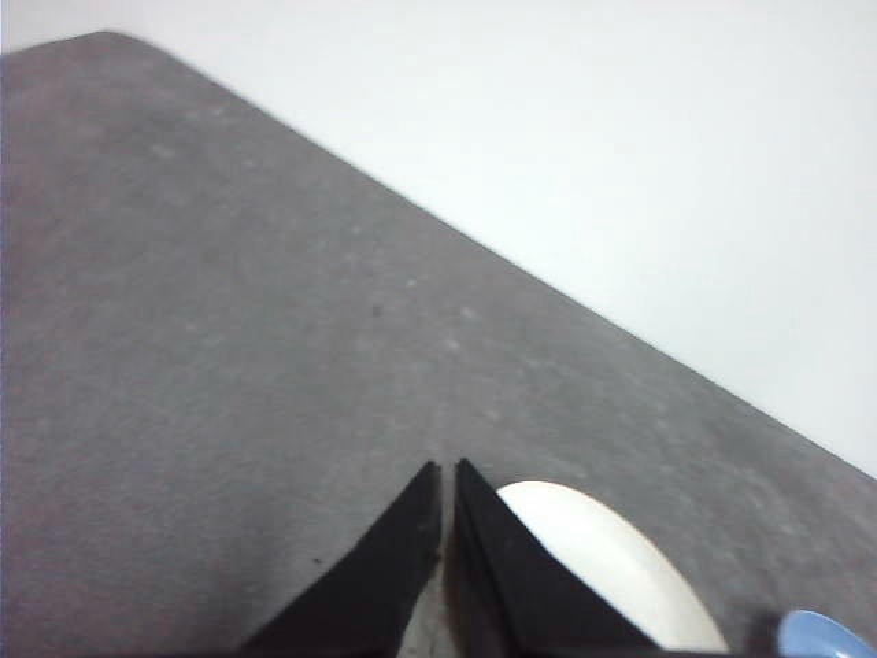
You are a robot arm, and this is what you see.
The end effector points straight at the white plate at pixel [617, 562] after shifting 12 cm to the right and 23 cm down.
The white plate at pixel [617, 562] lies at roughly 43 cm from the camera.
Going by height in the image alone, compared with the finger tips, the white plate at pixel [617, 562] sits lower.
